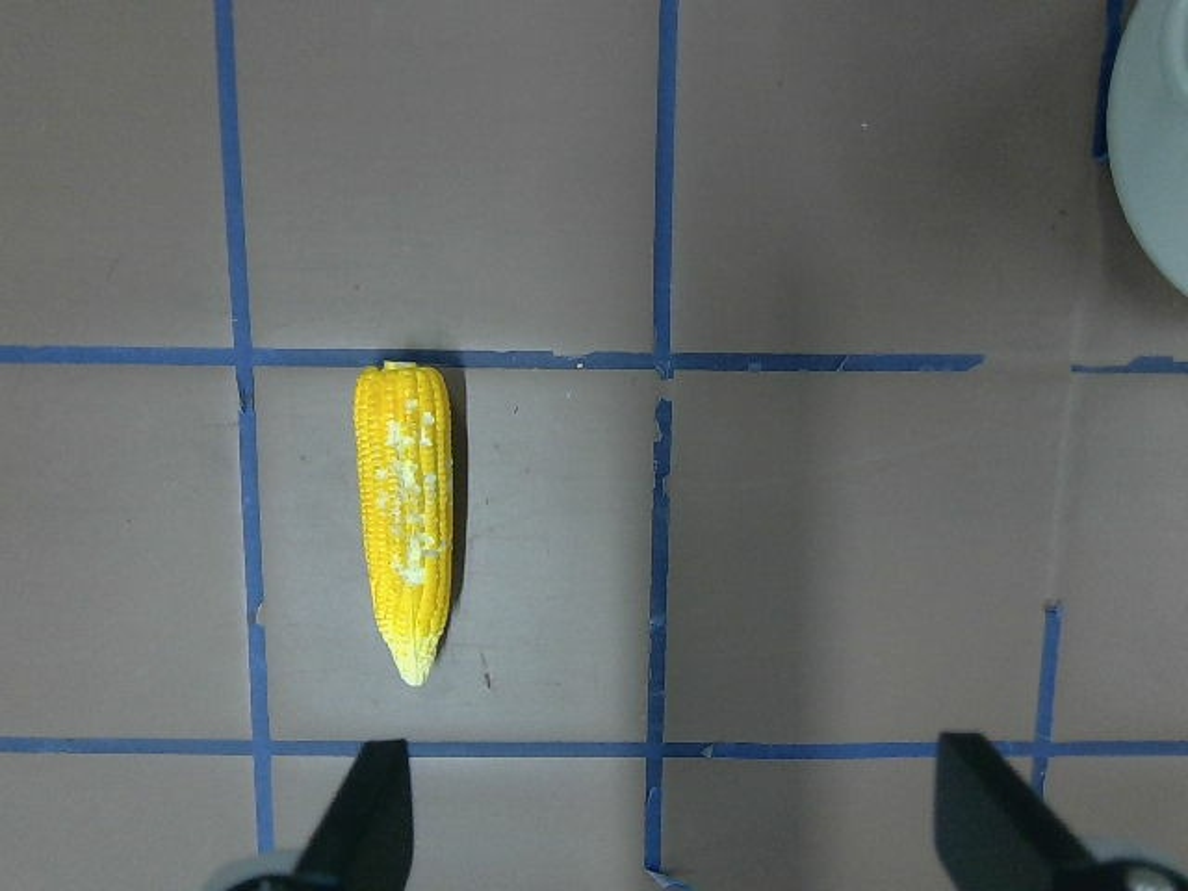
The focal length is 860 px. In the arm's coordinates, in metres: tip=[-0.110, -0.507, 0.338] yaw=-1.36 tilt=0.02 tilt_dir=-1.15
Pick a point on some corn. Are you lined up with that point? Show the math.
Corn: at (401, 400)
Where the gripper would land: (612, 483)
Offset right in the image ≈ -0.109 m
Offset up in the image ≈ 0.054 m
Image right, in the arm's axes = (cos(yaw), sin(yaw)) = (cos(-1.36), sin(-1.36)) = (0.209, -0.978)
Image up, in the arm's axes = (-sin(yaw), cos(yaw)) = (0.978, 0.209)
Move = offset right × image right + offset up × image up = -0.109 × (0.209, -0.978) + 0.054 × (0.978, 0.209) = (0.030, 0.118) m
Target = tip + move = (-0.110, -0.507) + (0.030, 0.118) = (-0.080, -0.389) m
Distance to move = √(0.030² + 0.118²) = 0.122 m
Lined up (within 0.02 m)? 0.122 ≥ 0.02, so no
